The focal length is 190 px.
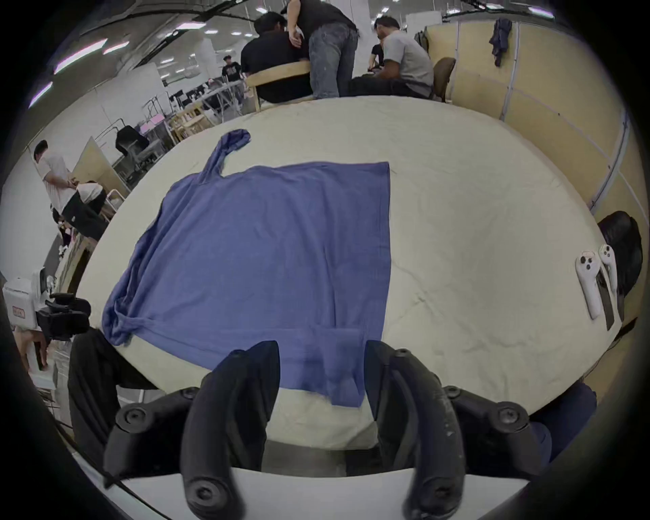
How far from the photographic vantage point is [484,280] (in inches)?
7.19

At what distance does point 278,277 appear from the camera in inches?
8.83

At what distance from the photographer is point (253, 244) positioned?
0.258 m

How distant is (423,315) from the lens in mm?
178

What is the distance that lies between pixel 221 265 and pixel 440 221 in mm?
317

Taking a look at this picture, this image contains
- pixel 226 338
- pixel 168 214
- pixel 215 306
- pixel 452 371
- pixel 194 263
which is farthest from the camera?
pixel 168 214

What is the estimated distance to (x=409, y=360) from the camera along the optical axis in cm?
7.6

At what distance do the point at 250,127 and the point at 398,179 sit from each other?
65.0cm

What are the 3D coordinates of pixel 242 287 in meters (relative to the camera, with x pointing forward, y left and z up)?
(0.224, 0.103, -0.034)

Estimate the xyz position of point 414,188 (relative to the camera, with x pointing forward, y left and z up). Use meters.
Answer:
(0.278, -0.146, 0.118)

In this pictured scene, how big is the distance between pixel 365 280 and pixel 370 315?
1.52 inches

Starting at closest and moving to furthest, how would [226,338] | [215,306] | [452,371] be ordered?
[452,371]
[226,338]
[215,306]

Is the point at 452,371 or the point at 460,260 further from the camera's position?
the point at 460,260

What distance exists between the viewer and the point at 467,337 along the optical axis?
15.6cm

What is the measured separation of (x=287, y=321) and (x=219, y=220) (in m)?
0.226

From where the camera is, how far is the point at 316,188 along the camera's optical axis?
0.305m

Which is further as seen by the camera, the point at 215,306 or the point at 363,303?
the point at 215,306

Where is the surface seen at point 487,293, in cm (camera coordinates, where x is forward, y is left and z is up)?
(17.4, -19.4, -3.9)

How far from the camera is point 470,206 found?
0.802 ft

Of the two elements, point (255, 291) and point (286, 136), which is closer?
point (255, 291)

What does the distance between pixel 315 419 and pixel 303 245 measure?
0.655 feet

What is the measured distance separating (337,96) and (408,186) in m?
1.096

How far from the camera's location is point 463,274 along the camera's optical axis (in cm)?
19.3
